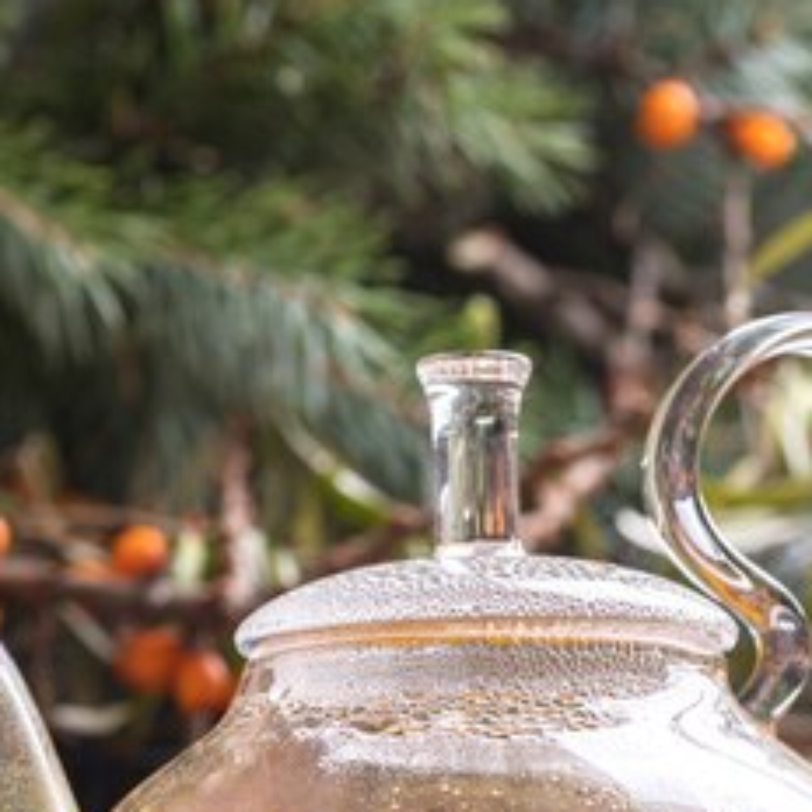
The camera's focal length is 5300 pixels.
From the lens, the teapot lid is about 2.6 feet away.
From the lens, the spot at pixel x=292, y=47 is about 3.9 feet away.
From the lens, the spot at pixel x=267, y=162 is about 4.1 feet away.
